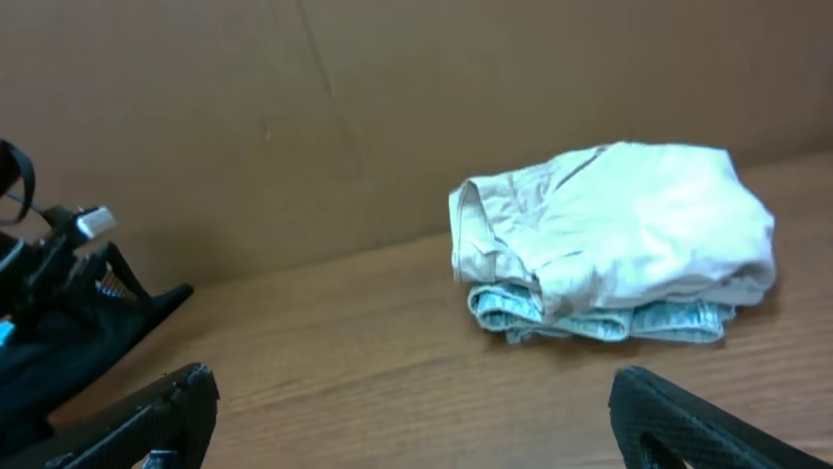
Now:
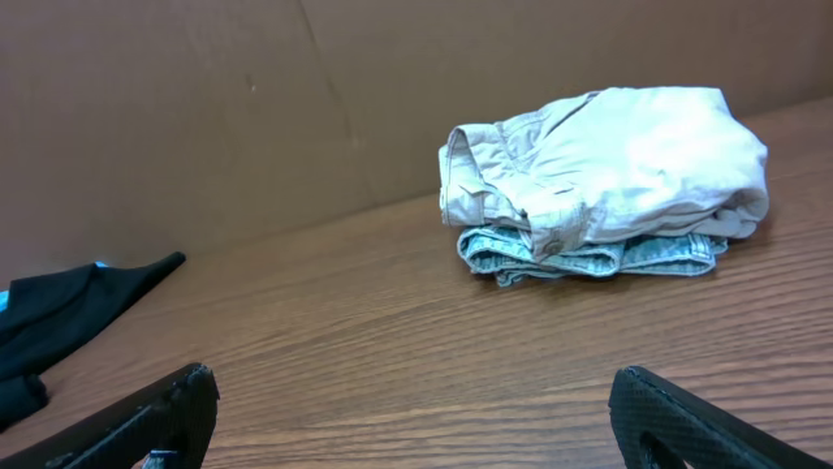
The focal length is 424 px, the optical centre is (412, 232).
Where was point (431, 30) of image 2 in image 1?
[443, 80]
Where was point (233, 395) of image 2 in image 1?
[244, 449]
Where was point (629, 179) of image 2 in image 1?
[638, 242]
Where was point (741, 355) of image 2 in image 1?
hidden
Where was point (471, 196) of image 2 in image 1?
[483, 255]
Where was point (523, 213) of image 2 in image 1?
[534, 275]
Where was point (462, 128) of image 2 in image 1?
[474, 181]
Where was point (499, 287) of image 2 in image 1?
[508, 344]
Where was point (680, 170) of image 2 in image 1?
[688, 238]
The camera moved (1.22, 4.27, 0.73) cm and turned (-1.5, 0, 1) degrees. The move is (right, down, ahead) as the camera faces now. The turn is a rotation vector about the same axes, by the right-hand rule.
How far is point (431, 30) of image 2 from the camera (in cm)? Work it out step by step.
Same point in image 1: (443, 80)
Lens distortion: small
With the camera's turn undone = (443, 80) rotated by (1.5, 0, -1) degrees = (441, 67)
Parallax in y = 67 - 30 = 37 px
Pixels from centre = 67 - 232 = -165 px
Depth = (focal length · move down - pixels from centre · move ahead) / parallax = (424 · 4.27 - (-165) · 0.73) / 37 = (1810.48 - (-120.45)) / 37 = 1930.93 / 37 = 52.2 cm
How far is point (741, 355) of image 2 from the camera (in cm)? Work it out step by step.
Same point in image 1: hidden, so can't triangulate
Depth ≈ 26.8 cm
